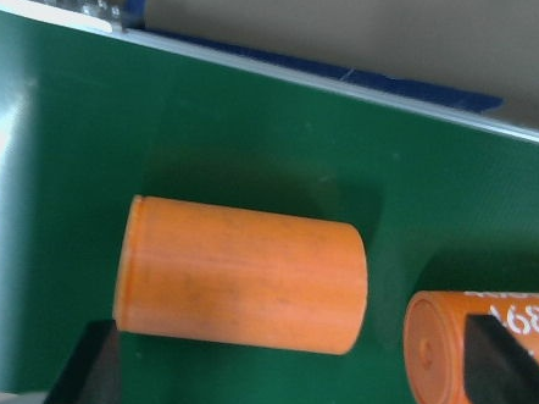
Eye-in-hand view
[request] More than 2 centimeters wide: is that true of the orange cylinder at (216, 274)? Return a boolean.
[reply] True
